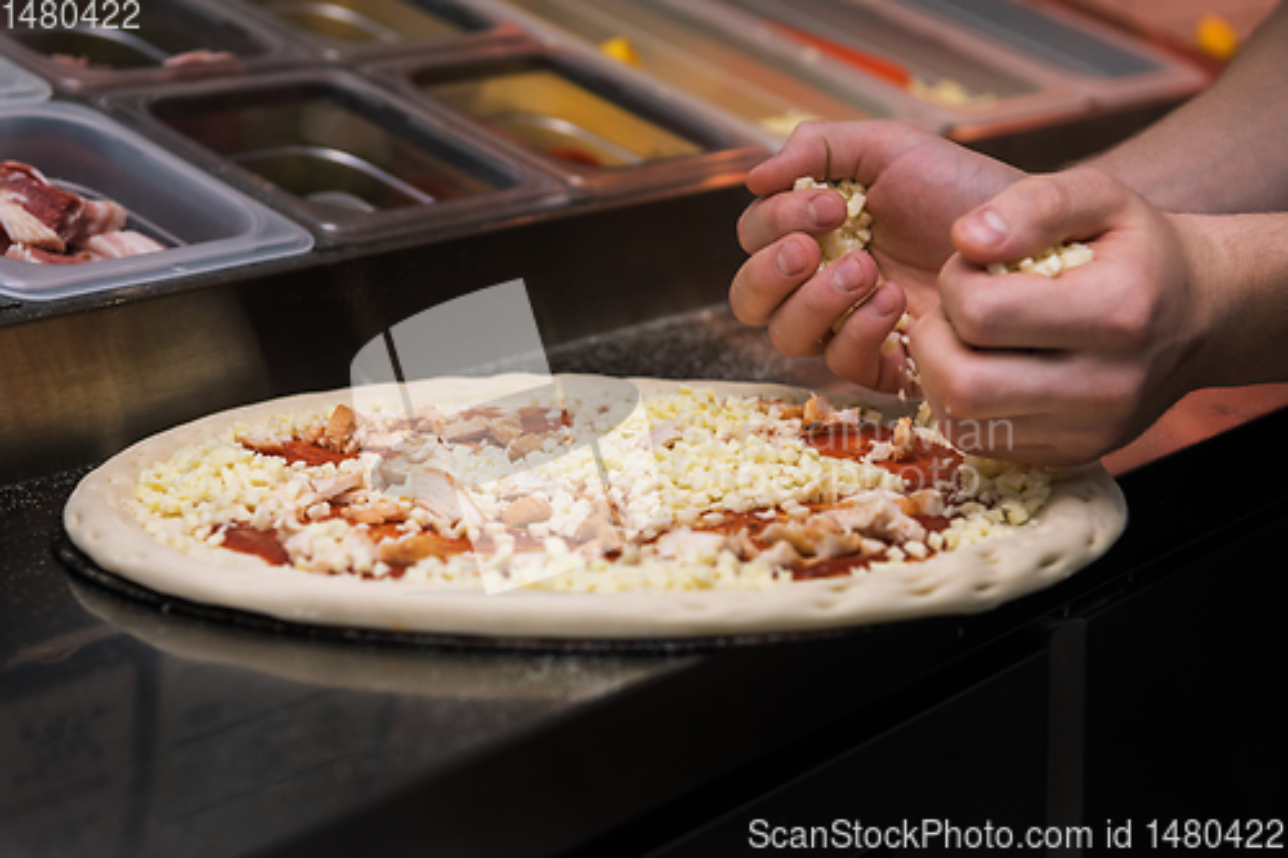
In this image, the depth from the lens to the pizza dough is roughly 61 centimetres.
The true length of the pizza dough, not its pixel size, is 36 centimetres.
